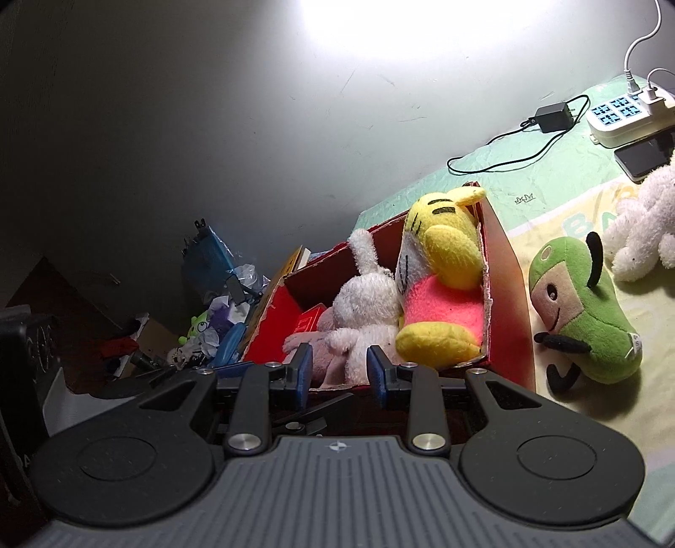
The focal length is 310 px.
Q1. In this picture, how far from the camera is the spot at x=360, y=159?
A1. approximately 680 mm

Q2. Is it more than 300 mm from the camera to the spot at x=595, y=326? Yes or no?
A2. no

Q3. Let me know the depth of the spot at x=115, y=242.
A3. approximately 1211 mm

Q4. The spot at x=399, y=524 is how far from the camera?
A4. approximately 36 mm

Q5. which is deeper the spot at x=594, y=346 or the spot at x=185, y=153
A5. the spot at x=185, y=153

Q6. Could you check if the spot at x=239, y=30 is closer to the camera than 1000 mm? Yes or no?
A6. yes

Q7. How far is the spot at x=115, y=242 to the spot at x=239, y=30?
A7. approximately 1164 mm

